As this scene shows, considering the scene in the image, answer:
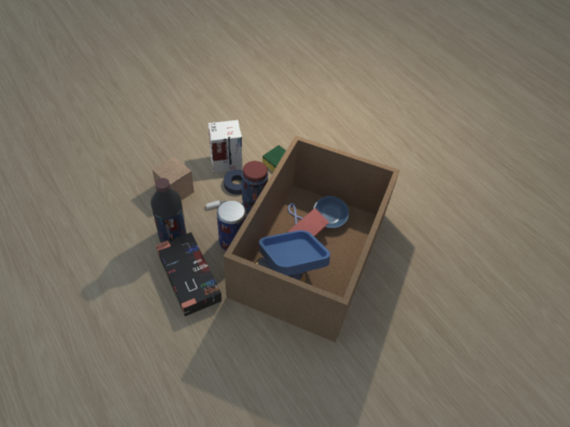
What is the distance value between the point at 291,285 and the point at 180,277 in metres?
0.278

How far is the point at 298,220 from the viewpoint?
4.288 feet

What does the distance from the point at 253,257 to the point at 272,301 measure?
6.65 inches

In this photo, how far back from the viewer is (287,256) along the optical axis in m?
1.125

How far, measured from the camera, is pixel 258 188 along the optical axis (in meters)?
1.220

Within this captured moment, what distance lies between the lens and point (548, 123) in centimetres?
158.7

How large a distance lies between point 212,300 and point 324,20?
1.173m

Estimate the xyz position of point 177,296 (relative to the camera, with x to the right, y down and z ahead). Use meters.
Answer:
(-0.233, 0.180, 1.125)

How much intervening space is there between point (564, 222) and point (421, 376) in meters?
0.604

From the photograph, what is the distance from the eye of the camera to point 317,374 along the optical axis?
1.071 m

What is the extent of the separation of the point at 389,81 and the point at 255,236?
0.790 meters

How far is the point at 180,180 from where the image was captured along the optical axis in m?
1.274

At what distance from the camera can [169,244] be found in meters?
1.197

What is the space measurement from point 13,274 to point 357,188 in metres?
0.827

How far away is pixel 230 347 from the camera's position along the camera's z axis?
1.095 meters

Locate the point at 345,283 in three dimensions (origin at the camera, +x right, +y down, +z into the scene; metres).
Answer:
(0.139, 0.162, 1.202)

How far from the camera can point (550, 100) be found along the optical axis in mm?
1654

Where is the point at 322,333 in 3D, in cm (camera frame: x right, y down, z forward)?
(8.0, 25.4, 110.7)

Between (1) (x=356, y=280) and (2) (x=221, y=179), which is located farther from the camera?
(2) (x=221, y=179)
